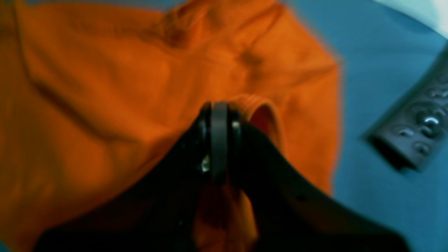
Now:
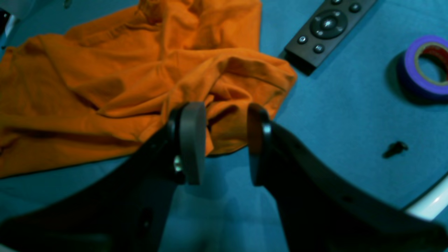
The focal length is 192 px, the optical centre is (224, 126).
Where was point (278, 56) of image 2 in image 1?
[359, 136]
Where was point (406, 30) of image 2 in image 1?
out of view
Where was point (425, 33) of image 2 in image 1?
out of view
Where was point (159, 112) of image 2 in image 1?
hidden
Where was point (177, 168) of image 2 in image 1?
on the gripper
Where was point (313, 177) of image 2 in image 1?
on the gripper
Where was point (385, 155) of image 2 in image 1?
out of view
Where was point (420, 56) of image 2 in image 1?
out of view
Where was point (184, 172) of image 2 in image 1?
on the gripper
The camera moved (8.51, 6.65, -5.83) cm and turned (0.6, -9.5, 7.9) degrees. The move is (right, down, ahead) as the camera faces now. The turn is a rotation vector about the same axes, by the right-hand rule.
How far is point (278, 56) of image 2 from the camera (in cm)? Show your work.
In image 1: (359, 136)
Lens distortion: small
Without the rotation = (359, 136) rotated by (-0.6, 9.5, -7.9) degrees = (414, 116)
Shift in x = 414 − 278 = 136 px
Pixels from centre = 414 − 224 = 190 px
Depth = (focal length × move right − pixels from centre × move ahead) ÷ shift = (192 × 8.51 − 190 × (-5.83)) ÷ 136 = (1633.92 − (-1107.7)) ÷ 136 = 2741.62 ÷ 136 = 20.2 cm
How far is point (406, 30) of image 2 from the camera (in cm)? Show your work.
In image 1: out of view, so can't triangulate
Depth ≈ 17.0 cm
